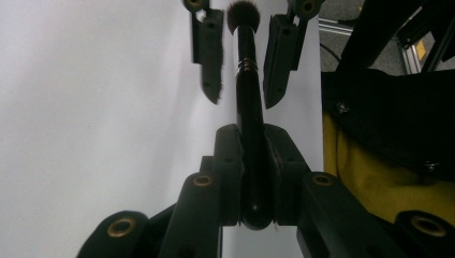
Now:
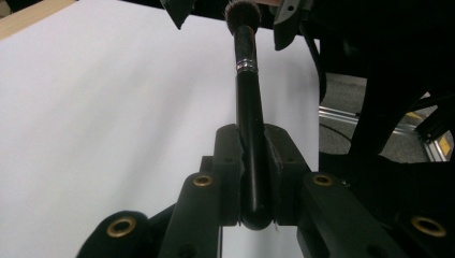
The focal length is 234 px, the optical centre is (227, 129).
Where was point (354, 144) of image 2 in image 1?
[344, 58]
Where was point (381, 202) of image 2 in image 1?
[380, 124]
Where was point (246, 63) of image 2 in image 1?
moved
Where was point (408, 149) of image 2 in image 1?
[386, 57]
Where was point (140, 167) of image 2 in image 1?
[93, 117]
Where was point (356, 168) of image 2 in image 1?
[353, 87]
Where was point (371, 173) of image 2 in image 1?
[370, 92]
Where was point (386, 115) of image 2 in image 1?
[387, 20]
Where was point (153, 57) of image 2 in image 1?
out of view
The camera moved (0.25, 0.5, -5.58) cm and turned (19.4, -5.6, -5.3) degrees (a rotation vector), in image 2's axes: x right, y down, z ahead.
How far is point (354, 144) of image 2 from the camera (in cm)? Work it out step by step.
In image 1: (344, 58)
Lens distortion: small
Corrected for the turn = (344, 58) rotated by (-19.4, 5.6, 5.3) degrees = (372, 150)
Shift in x = 372 - 354 = 18 px
Pixels from centre = 372 - 227 = 145 px
Depth = (focal length * move right - pixels from centre * move ahead) / shift = (234 * 0.25 - 145 * (-5.58)) / 18 = (58.5 - (-809.1)) / 18 = 867.6 / 18 = 48.2 cm
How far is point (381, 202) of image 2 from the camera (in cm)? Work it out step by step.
In image 1: (380, 124)
Lens distortion: small
Corrected for the turn = (380, 124) rotated by (-19.4, 5.6, 5.3) degrees = (423, 227)
Shift in x = 423 - 381 = 42 px
Pixels from centre = 423 - 227 = 196 px
Depth = (focal length * move right - pixels from centre * move ahead) / shift = (234 * 0.25 - 196 * (-5.58)) / 42 = (58.5 - (-1093.68)) / 42 = 1152.18 / 42 = 27.4 cm
